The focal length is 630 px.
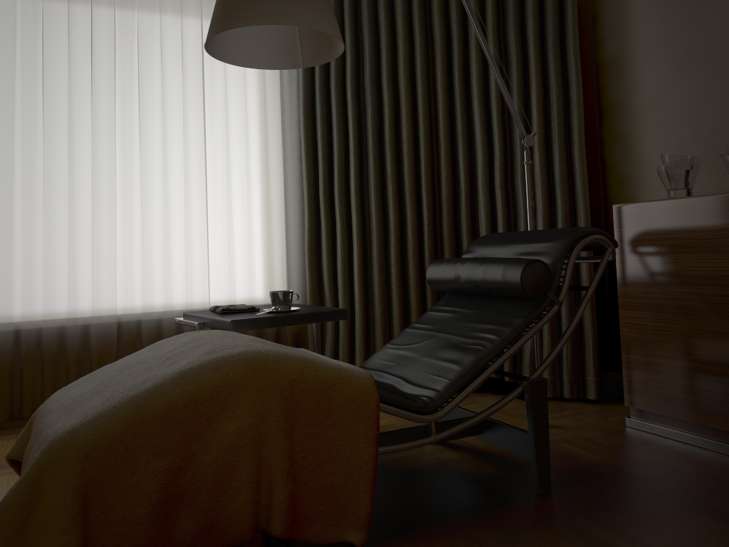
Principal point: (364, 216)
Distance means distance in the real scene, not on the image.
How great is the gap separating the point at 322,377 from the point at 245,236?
1928mm

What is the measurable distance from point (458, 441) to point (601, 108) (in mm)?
1816

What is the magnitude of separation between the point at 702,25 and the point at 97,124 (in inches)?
111

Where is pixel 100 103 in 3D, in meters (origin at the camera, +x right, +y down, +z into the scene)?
(-1.32, -0.56, 3.14)

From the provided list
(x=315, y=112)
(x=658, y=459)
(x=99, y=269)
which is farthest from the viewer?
(x=315, y=112)

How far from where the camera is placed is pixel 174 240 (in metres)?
3.27

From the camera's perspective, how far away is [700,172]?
2.70 m

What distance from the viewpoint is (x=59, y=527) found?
129cm

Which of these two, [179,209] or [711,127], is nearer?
[711,127]

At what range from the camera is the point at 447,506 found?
5.97ft

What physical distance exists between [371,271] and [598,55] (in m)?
1.61

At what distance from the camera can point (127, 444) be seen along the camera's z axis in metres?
1.38

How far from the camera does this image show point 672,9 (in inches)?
111

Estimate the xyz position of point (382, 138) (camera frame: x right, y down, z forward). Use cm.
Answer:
(10, -43, 341)

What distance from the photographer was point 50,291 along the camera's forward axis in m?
2.97

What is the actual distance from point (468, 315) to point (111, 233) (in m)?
1.88

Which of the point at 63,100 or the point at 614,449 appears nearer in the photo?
the point at 614,449

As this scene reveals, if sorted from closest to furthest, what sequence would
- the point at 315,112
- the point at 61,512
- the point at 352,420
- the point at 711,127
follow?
the point at 61,512, the point at 352,420, the point at 711,127, the point at 315,112

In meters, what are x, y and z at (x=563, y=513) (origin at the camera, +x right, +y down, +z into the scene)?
(0.55, 0.82, 1.74)

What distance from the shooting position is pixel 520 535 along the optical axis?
1.62 metres

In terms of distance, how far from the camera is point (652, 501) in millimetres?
1799

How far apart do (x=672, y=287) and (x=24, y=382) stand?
2.82 metres
